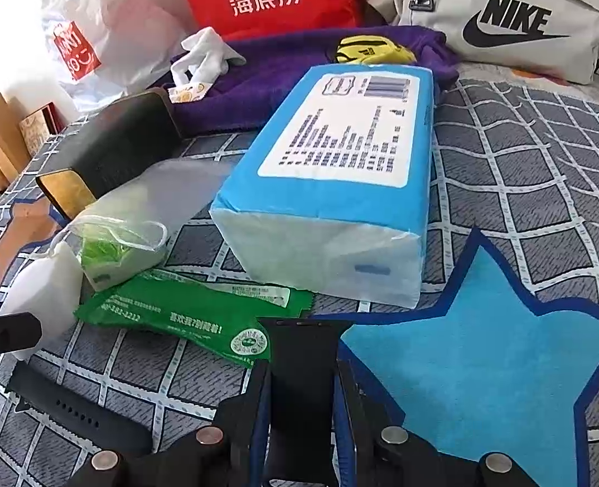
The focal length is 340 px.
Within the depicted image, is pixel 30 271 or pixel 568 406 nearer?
pixel 568 406

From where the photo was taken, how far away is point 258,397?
8.8cm

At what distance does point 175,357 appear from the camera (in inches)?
6.13

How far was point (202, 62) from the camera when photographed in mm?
358

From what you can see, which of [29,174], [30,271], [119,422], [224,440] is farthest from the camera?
[29,174]

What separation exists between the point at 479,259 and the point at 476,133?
13.0cm

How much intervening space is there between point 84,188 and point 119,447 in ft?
0.599

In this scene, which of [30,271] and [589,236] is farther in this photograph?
[30,271]

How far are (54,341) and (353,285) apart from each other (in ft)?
0.641

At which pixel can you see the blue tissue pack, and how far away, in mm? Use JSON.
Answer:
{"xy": [339, 138], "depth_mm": 154}

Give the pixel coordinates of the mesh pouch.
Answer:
(126, 232)

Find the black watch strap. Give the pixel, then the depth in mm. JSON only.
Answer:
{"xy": [300, 405], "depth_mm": 101}

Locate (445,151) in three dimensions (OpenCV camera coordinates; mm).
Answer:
(103, -68, 224)

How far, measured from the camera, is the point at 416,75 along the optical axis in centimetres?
19.3

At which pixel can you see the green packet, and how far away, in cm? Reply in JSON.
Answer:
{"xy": [194, 316], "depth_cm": 16.2}

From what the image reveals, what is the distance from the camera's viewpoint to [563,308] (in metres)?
0.124

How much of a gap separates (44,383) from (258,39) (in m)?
0.459

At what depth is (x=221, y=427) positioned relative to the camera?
0.075m

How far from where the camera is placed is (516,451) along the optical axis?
0.094 meters

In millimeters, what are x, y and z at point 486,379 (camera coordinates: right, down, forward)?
(78, 54, 118)

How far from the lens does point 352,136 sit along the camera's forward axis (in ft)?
0.504
